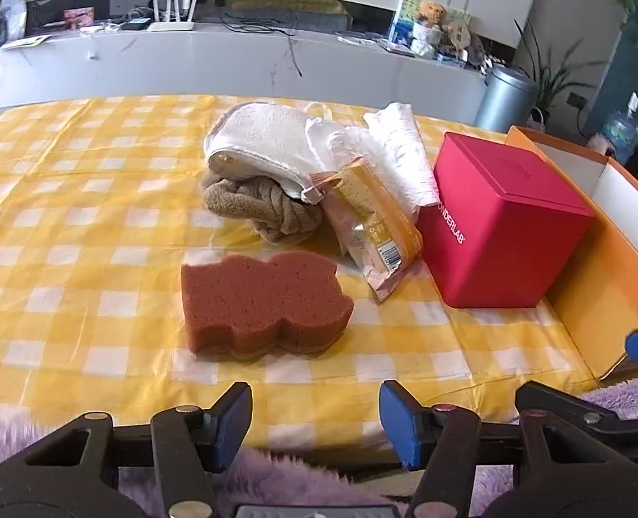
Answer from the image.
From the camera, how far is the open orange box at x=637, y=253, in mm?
About 288 mm.

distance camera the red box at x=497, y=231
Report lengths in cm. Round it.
Roughly 31 cm from the viewpoint.

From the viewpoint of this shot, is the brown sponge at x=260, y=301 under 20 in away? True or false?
True.

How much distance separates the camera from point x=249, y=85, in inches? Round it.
Depth: 68 in.

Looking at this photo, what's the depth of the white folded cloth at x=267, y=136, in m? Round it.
I'd say 0.39 m.

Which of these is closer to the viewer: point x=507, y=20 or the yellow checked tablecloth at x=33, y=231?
Closer: the yellow checked tablecloth at x=33, y=231

